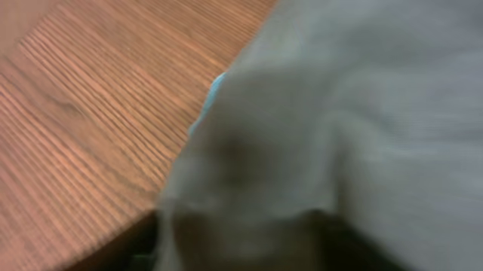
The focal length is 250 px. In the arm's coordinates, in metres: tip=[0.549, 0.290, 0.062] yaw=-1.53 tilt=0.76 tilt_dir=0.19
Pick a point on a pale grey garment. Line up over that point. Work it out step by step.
Pale grey garment: pixel (339, 132)
Going straight down, the gripper lands at: (254, 218)
Offset right in the picture ≈ 0.059 m
Offset up in the picture ≈ 0.058 m
Picture right, in the arm's axes = (cos(yaw), sin(yaw)) = (cos(-1.53), sin(-1.53)) = (0.041, -0.999)
Picture up, in the arm's axes = (-sin(yaw), cos(yaw)) = (0.999, 0.041)
Move = offset right × picture right + offset up × picture up = 0.059 × (0.041, -0.999) + 0.058 × (0.999, 0.041) = (0.060, -0.057) m
New position = tip + move = (0.549, 0.290) + (0.060, -0.057) = (0.609, 0.233) m
Distance to move = √(0.060² + (-0.057)²) = 0.083 m
Lined up already (within 0.02 m)? 0.083 ≥ 0.02, so no
